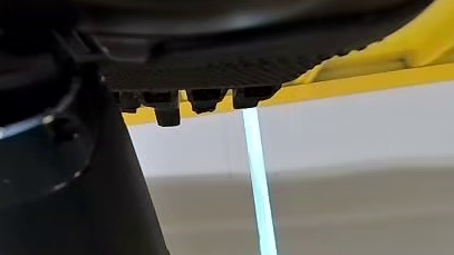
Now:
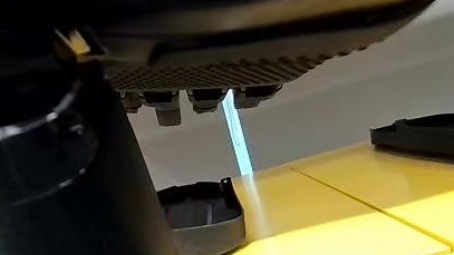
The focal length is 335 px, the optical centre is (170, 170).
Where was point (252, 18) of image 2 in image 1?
on the gripper
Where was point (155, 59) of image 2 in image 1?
on the gripper
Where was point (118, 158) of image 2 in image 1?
on the gripper
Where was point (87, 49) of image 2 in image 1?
on the gripper
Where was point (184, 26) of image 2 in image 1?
on the gripper
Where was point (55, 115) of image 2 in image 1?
on the gripper
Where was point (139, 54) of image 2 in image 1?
on the gripper
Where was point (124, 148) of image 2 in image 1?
on the gripper
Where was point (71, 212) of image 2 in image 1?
on the gripper
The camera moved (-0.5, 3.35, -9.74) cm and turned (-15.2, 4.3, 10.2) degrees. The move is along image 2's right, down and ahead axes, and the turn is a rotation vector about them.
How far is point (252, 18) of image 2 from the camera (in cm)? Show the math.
Same point in image 1: it moves with the camera, so can't triangulate
Estimated depth ≈ 5.5 cm
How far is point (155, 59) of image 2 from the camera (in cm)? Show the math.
Same point in image 1: it moves with the camera, so can't triangulate
Estimated depth ≈ 6.7 cm
